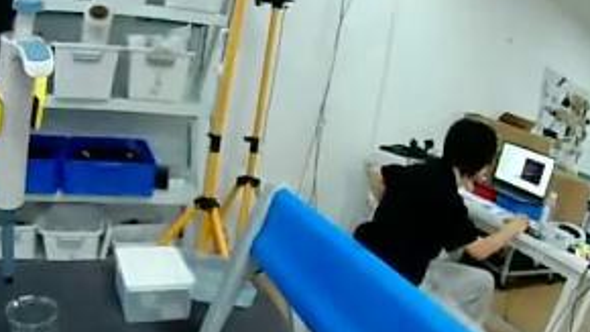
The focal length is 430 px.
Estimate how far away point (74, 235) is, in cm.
187.6
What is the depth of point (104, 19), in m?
1.44
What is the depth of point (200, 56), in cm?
214.5
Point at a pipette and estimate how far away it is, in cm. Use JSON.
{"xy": [15, 119], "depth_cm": 22.5}
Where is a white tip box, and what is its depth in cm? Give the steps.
Location: (157, 282)
Edge pixels: (116, 283), (196, 283)
Size in the image = 196 − 116 = 80 px
Actual size ≈ 11.6 cm
Distance from the camera = focal length × actual size ÷ size in the image = 430 × 11.6 ÷ 80 = 62.4 cm
